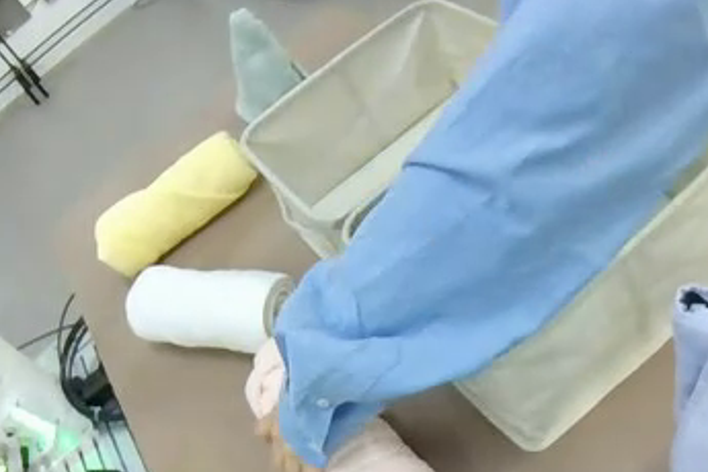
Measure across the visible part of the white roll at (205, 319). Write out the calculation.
Physical span ≈ 7.8 cm
Endpoints: (203, 346), (211, 272)
Apparent span = √((211 − 203)² + (346 − 272)²) = 74 px
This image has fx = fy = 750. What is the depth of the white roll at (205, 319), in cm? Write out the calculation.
Depth = focal length × physical span / apparent span = 750 × 7.8 / 74 = 79.1 cm
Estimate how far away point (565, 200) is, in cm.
41.3
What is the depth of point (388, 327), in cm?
44.7
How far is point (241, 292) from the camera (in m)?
0.731
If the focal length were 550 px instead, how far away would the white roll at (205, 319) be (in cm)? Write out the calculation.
Depth = focal length × physical span / apparent span = 550 × 7.8 / 74 = 58.0 cm
